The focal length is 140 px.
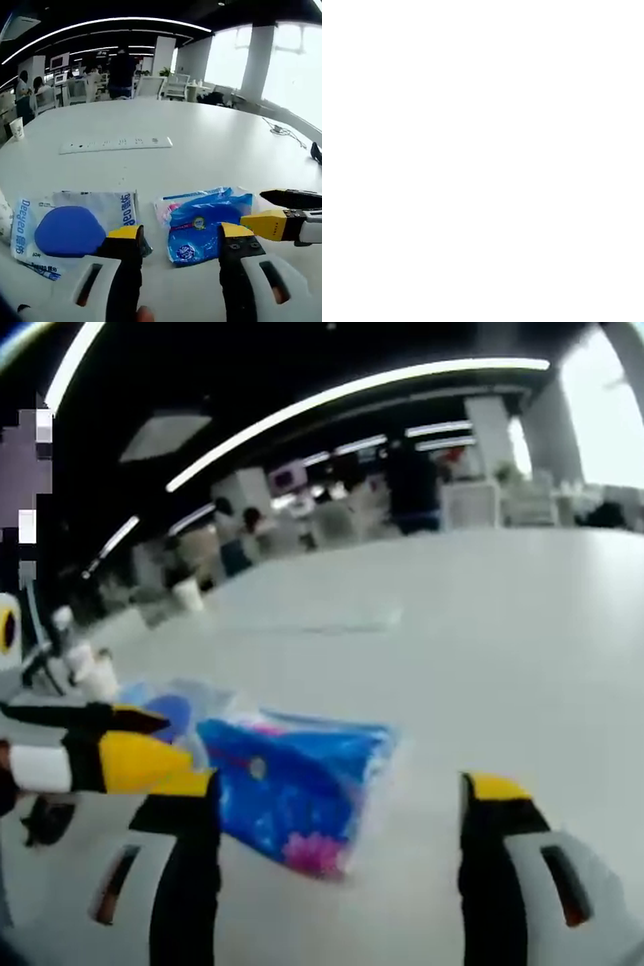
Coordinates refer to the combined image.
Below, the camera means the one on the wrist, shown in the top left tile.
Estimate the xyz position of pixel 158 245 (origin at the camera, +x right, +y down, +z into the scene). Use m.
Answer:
(-0.006, 0.102, 0.151)

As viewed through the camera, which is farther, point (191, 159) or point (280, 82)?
point (280, 82)

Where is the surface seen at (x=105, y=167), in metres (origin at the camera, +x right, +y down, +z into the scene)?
(-0.112, 0.012, 0.267)

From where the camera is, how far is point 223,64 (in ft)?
8.77

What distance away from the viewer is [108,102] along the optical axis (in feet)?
2.42

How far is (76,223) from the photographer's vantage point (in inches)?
5.88

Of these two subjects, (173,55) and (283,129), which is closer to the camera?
(283,129)

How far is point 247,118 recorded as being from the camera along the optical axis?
0.77m

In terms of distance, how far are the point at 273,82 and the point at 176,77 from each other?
194.3 centimetres

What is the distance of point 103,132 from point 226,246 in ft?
1.36

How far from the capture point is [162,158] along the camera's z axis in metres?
0.31

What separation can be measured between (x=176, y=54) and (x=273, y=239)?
223.72 inches

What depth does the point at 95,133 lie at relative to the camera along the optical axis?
390 mm

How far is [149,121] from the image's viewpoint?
0.49 meters

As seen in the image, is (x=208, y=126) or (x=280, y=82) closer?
(x=208, y=126)

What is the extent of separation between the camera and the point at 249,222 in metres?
0.13

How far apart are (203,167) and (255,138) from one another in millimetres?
363

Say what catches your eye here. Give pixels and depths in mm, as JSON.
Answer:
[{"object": "power strip", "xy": [115, 143], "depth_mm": 348}]
